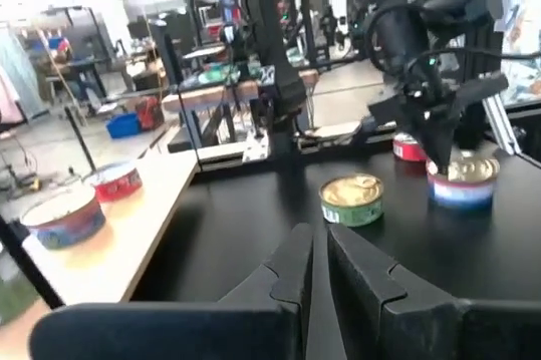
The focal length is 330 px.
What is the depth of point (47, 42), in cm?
378.4
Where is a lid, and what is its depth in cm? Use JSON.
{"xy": [51, 210], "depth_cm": 40.2}
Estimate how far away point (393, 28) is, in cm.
37.8
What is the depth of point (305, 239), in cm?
8.9
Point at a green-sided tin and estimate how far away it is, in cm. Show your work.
Location: (349, 194)
Opposite edges: (321, 200), (381, 200)
Size in the image = 381 − 321 = 60 px
Real size ≈ 7.6 cm
Distance = focal length × real size / size in the image = 330 × 7.6 / 60 = 41.8 cm
